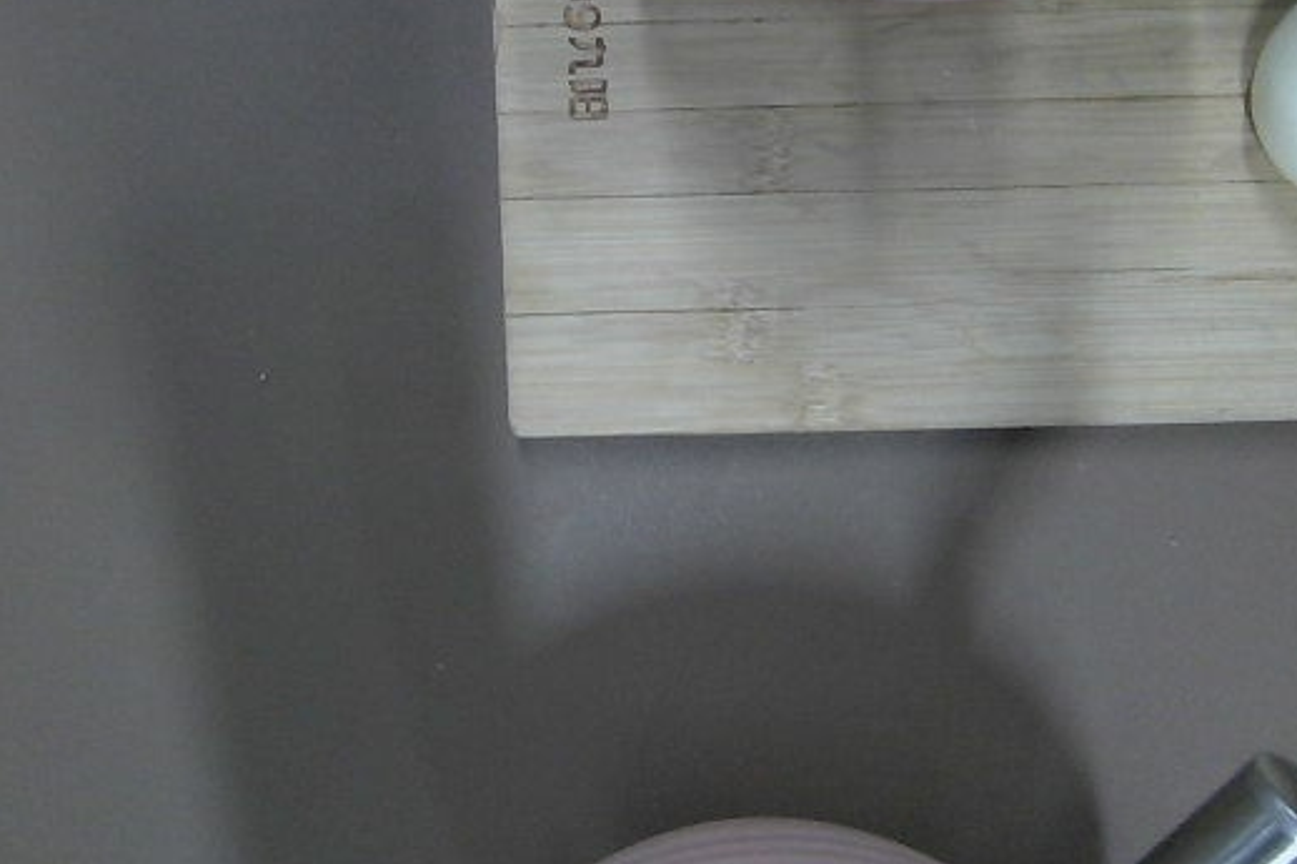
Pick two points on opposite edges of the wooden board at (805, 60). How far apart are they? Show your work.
Actual size ~ 19.8 cm
Edge pixels: (497, 60), (1253, 60)
Size in pixels = 1253 - 497 = 756 px
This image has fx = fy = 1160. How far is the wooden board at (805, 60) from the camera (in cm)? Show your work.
Depth = focal length * actual size / size in pixels = 1160 * 19.8 / 756 = 30.4 cm
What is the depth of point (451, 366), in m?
0.323
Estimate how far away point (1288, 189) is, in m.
0.306
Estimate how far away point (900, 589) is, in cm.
32.6
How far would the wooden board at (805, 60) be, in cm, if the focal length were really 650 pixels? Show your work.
Depth = focal length * actual size / size in pixels = 650 * 19.8 / 756 = 17.0 cm
